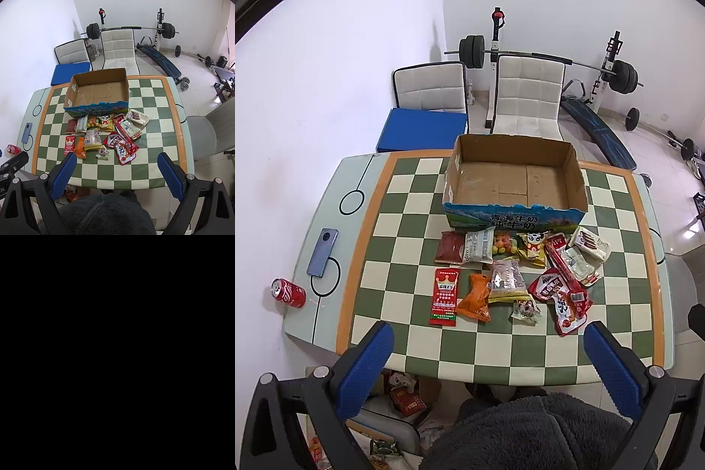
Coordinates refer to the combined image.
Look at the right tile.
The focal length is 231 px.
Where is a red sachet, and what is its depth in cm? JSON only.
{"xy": [444, 297], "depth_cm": 52.1}
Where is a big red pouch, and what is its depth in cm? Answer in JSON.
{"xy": [563, 300], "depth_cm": 51.6}
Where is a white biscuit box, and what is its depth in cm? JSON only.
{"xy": [589, 244], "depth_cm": 55.9}
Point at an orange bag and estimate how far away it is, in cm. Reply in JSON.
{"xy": [476, 303], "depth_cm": 48.7}
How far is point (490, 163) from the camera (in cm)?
69.0
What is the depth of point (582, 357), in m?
0.470
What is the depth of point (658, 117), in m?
1.779
